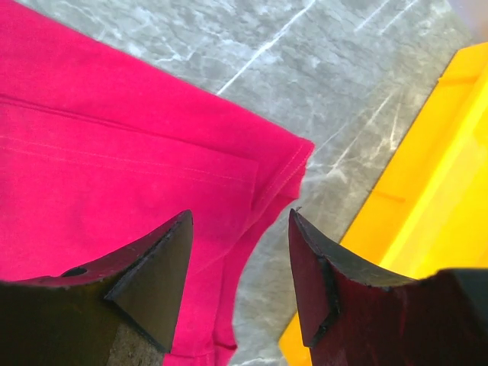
depth reading for the cloth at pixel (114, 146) = 19.0 cm
sideways offset of the cloth from fingertips = left 8.1 cm
the yellow tray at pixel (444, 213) depth = 34.1 cm
